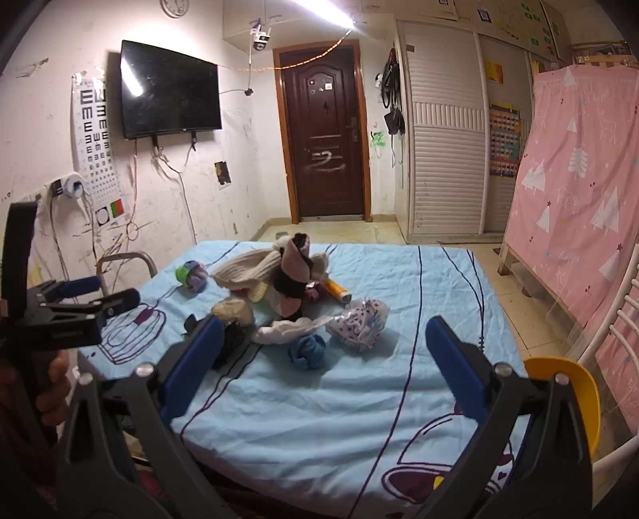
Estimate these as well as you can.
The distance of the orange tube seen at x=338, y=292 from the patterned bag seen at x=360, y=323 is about eight centimetres.
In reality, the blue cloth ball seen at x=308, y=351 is four centimetres wide.
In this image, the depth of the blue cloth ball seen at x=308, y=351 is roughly twenty-one centimetres.
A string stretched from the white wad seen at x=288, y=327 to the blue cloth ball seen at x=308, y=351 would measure three centimetres.
